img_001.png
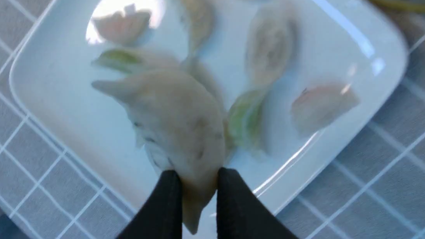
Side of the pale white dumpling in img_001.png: right.
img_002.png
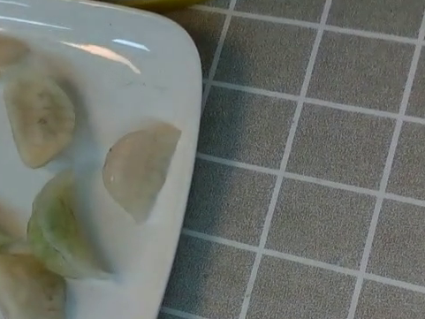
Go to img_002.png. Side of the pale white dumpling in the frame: left.
